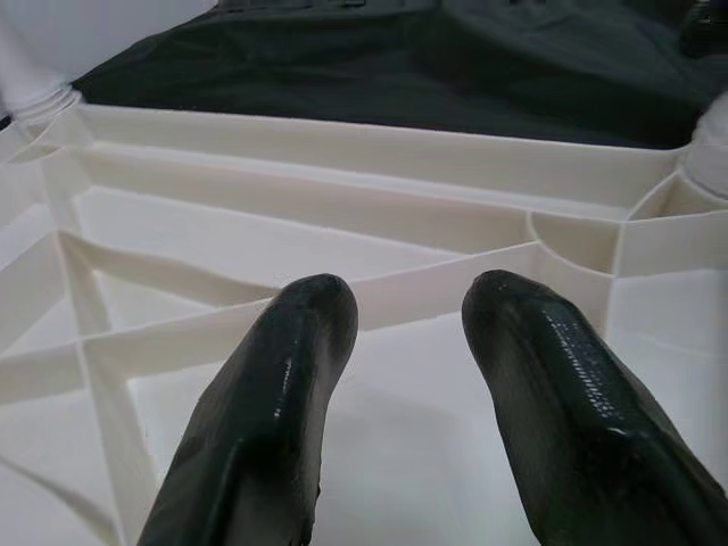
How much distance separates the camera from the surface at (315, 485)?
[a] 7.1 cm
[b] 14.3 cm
[a]
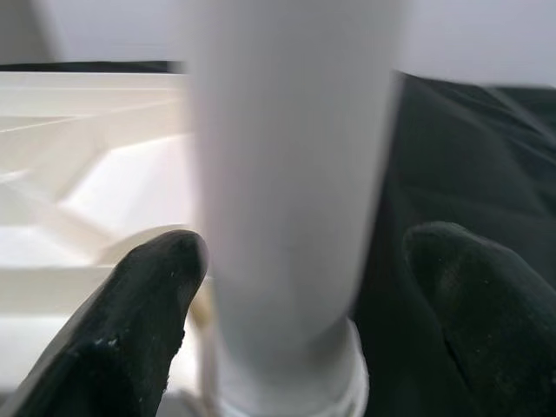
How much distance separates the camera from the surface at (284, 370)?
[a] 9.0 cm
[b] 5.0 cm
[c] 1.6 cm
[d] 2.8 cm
[a]
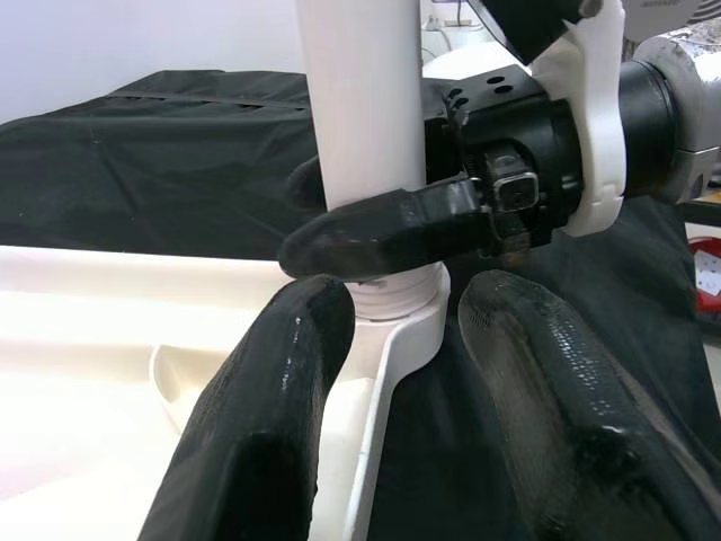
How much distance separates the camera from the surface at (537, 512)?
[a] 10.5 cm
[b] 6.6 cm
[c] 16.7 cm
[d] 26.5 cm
[b]
